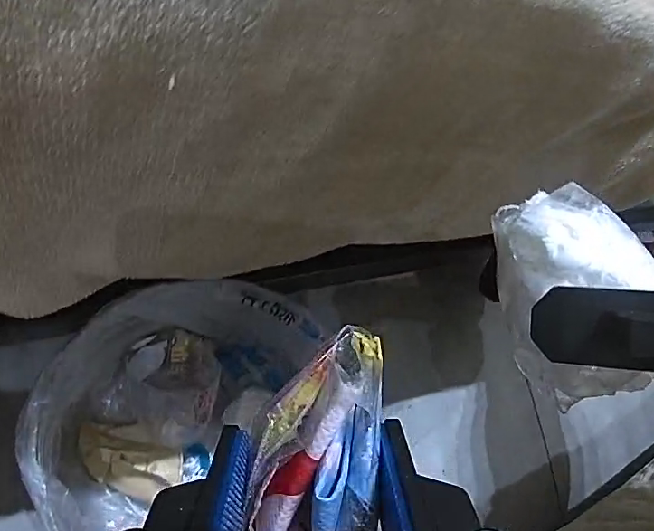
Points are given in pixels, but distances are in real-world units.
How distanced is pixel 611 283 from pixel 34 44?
0.452 ft

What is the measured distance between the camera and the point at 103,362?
39.2cm

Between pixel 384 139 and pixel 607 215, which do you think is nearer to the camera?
pixel 607 215

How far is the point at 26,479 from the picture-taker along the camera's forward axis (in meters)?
0.280

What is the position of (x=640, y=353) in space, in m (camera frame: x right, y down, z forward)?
(0.069, 0.018, 0.107)

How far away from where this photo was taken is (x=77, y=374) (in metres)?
0.347

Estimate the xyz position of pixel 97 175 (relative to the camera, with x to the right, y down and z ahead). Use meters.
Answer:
(-0.055, -0.022, 0.125)

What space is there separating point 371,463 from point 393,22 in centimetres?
9.4

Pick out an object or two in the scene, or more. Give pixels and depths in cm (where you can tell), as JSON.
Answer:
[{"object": "colourful wrapper", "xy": [312, 423], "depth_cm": 10.6}, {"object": "clear trash bag", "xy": [95, 390]}]

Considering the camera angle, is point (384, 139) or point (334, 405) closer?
point (334, 405)

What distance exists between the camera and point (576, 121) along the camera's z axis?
184mm

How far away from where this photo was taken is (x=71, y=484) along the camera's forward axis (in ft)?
1.221

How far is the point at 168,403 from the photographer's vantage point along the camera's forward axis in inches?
17.53

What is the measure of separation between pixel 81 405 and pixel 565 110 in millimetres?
371

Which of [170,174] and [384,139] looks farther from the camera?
[384,139]

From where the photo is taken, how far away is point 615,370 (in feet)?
0.418

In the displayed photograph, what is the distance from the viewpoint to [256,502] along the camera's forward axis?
105mm

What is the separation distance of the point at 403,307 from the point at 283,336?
21.9cm
